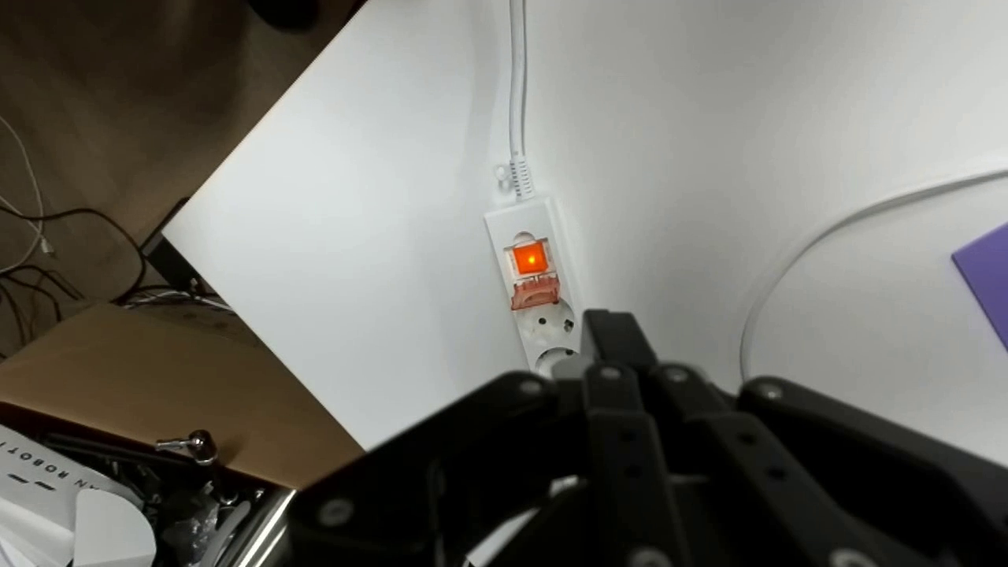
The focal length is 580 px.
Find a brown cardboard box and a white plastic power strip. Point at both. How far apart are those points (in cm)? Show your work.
Brown cardboard box: at (145, 379), depth ≈ 100.0 cm
White plastic power strip: at (544, 300), depth ≈ 40.6 cm
Gap across the image ≈ 66.9 cm
Depth gap = 100.0 − 40.6 = 59.4 cm
Straight-line distance = √(gap across the image² + depth gap²) = √(66.9² + 59.4²) = 89.5 cm
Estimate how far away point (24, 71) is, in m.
1.360
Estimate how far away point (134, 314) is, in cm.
116.5
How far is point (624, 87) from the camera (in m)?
0.395
